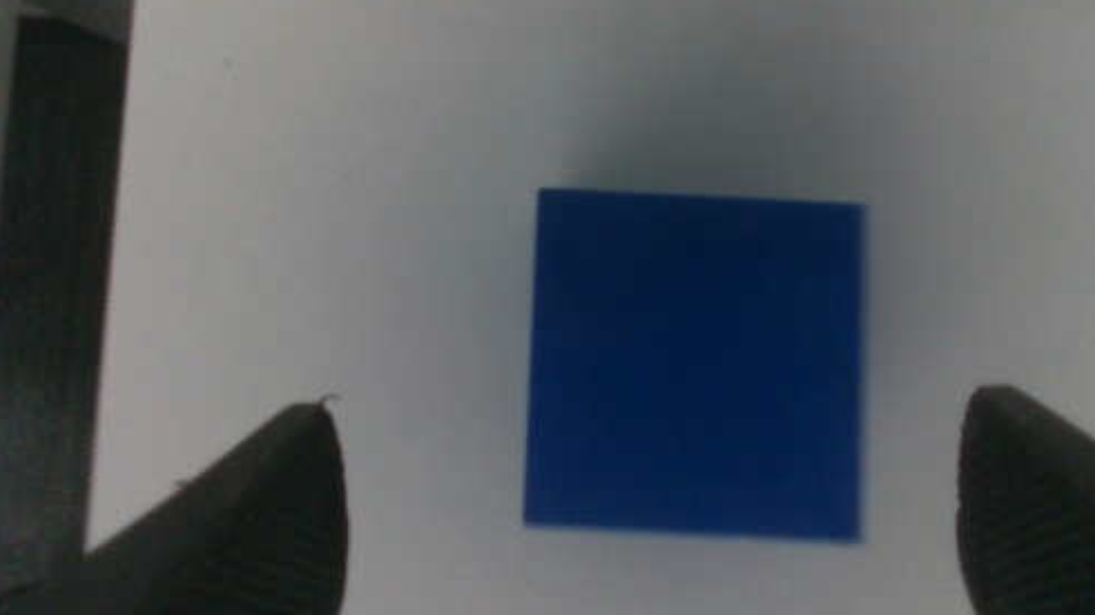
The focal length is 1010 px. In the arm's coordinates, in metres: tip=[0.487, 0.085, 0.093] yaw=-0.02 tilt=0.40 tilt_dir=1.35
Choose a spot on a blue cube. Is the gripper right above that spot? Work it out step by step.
Blue cube: pixel (696, 310)
Where the gripper would land: (621, 419)
Gap right in the picture ≈ 0.013 m
Gap up in the picture ≈ 0.016 m
Picture right, in the arm's axes = (cos(yaw), sin(yaw)) = (cos(-0.02), sin(-0.02)) = (1.000, -0.020)
Picture up, in the arm's axes = (-sin(yaw), cos(yaw)) = (0.020, 1.000)
Move = gap right * picture right + gap up * picture up = 0.013 * (1.000, -0.020) + 0.016 * (0.020, 1.000) = (0.013, 0.016) m
New position = tip + move = (0.487, 0.085) + (0.013, 0.016) = (0.500, 0.101) m
Distance to move = sqrt(0.013^2 + 0.016^2) = 0.021 m
Lined up (within 0.02 m)? 0.021 >= 0.02, so no
